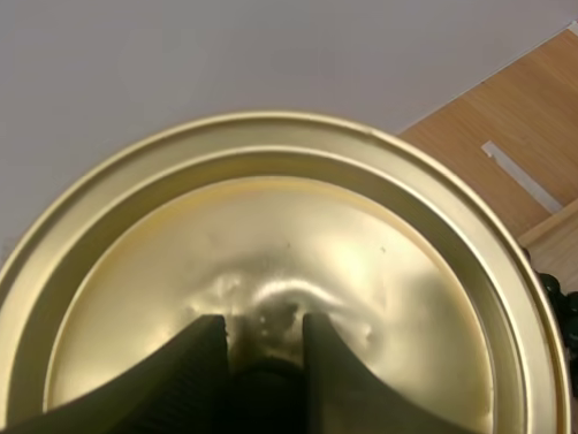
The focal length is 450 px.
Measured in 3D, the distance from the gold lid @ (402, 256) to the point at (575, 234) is 27.3 cm.
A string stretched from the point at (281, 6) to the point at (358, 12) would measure 6.1 cm.
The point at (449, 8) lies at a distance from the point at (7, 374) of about 35.2 cm.
